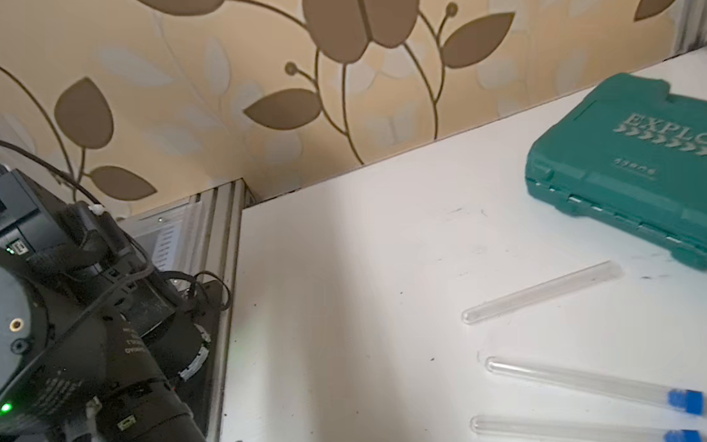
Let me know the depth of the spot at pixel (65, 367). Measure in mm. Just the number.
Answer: 189
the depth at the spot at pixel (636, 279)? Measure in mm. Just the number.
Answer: 379
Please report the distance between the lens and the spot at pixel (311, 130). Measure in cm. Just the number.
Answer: 68
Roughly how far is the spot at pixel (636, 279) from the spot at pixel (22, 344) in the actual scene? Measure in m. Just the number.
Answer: 0.44
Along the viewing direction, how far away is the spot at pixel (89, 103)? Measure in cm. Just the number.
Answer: 63
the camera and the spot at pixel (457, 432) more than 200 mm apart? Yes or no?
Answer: Yes.
